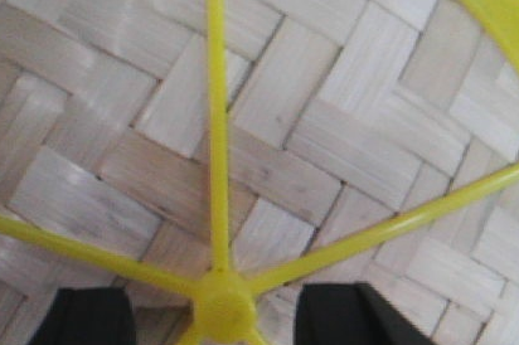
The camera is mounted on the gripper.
How much jaw opening does the yellow hub located at (226,317) require? Tell me briefly. About 1.4 centimetres, judging by the image.
